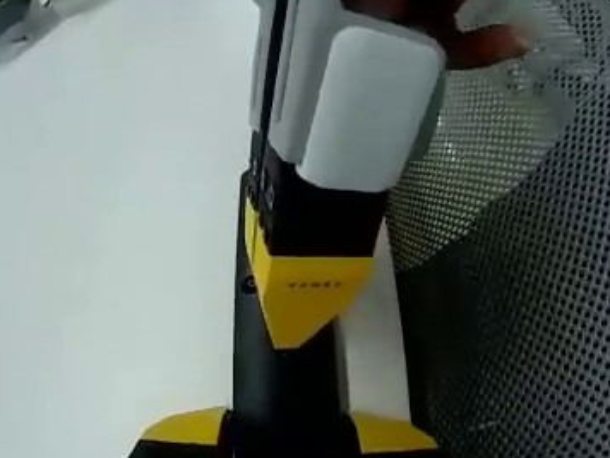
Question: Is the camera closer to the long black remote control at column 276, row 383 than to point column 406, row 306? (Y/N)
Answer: Y

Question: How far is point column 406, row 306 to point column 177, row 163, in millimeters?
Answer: roughly 153 millimeters

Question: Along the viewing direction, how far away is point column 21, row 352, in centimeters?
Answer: roughly 13.0 centimeters

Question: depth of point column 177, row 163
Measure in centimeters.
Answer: roughly 20.7 centimeters

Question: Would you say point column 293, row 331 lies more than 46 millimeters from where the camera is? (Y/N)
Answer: Y

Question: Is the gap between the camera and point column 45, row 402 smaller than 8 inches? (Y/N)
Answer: Y

